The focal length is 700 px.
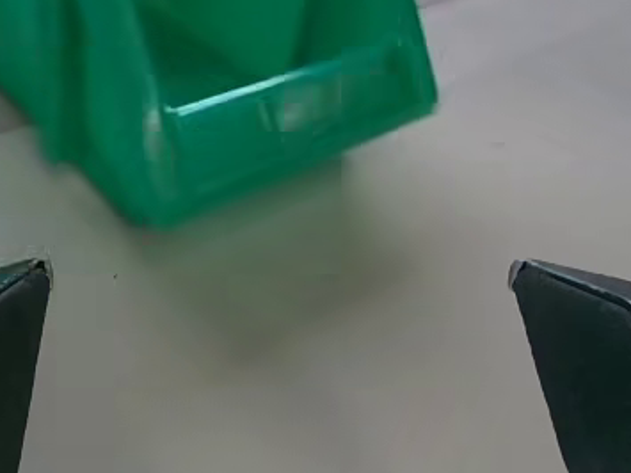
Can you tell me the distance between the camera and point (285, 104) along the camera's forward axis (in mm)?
201

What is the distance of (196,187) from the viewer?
0.597ft

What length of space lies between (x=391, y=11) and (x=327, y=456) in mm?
141

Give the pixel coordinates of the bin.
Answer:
(191, 50)

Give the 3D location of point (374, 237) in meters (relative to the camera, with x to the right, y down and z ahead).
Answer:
(0.019, 0.000, 0.236)

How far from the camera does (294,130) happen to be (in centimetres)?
20.5

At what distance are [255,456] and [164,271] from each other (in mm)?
62

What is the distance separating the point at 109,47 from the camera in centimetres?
16.9

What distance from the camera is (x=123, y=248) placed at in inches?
7.84

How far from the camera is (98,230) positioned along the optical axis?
0.20 meters

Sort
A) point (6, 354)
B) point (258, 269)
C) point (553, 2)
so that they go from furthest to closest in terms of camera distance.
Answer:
point (553, 2) > point (258, 269) > point (6, 354)

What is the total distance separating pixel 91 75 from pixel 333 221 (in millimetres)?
93

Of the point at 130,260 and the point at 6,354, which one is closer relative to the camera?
the point at 6,354

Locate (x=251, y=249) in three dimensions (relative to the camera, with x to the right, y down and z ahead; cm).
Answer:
(-2.0, 0.4, 21.5)

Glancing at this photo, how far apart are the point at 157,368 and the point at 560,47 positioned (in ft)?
0.95

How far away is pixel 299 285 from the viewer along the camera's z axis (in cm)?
20.9

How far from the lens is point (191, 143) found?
178mm

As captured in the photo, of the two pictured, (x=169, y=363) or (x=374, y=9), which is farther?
(x=374, y=9)
